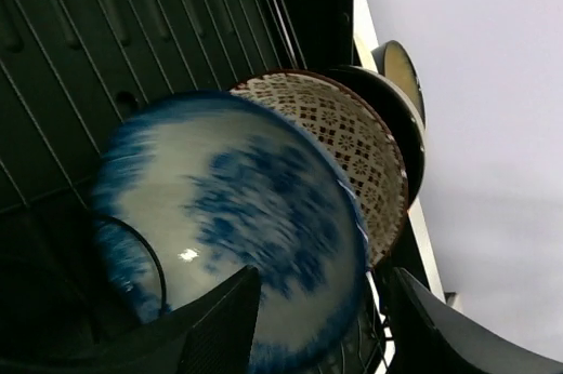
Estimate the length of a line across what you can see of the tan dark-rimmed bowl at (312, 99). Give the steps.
Actual span ≈ 9.5 cm
Opposite edges: (278, 70), (403, 223)
Span in the image = √((403 - 278)² + (223 - 70)²) = 198 px
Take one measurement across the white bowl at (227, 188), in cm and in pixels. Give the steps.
Actual span ≈ 10.9 cm
Opposite edges: (154, 105), (334, 345)
Span in the image = √((334 - 154)² + (345 - 105)²) = 300 px
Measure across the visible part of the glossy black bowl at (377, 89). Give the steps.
Actual span ≈ 7.6 cm
Opposite edges: (351, 66), (424, 173)
Span in the image = √((424 - 351)² + (173 - 66)²) = 130 px
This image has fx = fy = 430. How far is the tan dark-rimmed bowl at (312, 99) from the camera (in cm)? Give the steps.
Distance from the camera = focal length · actual span / span in the image = 430 · 9.5 / 198 = 20.6 cm
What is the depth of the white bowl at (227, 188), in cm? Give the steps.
Distance from the camera = focal length · actual span / span in the image = 430 · 10.9 / 300 = 15.6 cm
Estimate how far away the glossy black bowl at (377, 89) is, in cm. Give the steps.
Distance from the camera = focal length · actual span / span in the image = 430 · 7.6 / 130 = 25.1 cm
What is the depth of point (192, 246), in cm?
17.1
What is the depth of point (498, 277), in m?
0.74
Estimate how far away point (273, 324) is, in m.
0.17
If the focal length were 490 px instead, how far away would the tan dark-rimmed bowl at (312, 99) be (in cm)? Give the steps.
Distance from the camera = focal length · actual span / span in the image = 490 · 9.5 / 198 = 23.5 cm
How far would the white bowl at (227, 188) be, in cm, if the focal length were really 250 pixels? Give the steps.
Distance from the camera = focal length · actual span / span in the image = 250 · 10.9 / 300 = 9.1 cm
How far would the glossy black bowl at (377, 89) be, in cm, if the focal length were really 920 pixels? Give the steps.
Distance from the camera = focal length · actual span / span in the image = 920 · 7.6 / 130 = 53.8 cm
